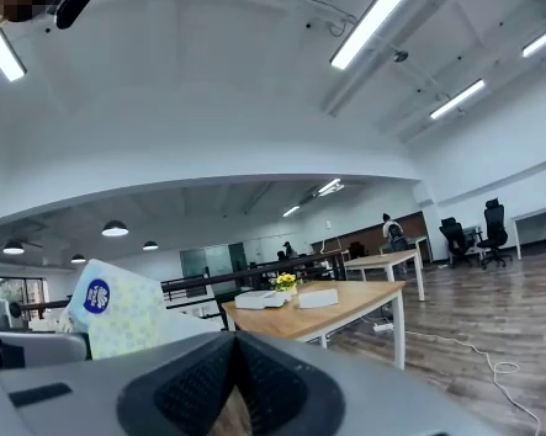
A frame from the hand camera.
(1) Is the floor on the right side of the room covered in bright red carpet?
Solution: No, it looks like grey-brown wood.
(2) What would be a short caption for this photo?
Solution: Gripper's view of a bright open-plan office
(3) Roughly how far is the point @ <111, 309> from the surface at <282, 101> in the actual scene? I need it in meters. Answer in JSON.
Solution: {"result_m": 3.58}
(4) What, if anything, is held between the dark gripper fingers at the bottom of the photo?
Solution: Nothing can be seen held between the gripper's fingers.
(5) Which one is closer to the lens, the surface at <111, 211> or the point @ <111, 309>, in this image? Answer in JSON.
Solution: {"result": "point @ <111, 309>"}
